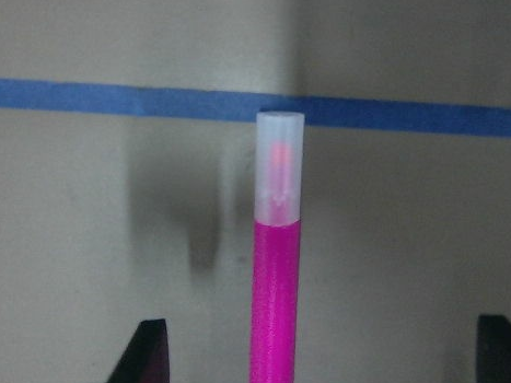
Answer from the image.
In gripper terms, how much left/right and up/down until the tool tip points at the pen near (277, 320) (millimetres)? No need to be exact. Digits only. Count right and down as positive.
(-13, -1)

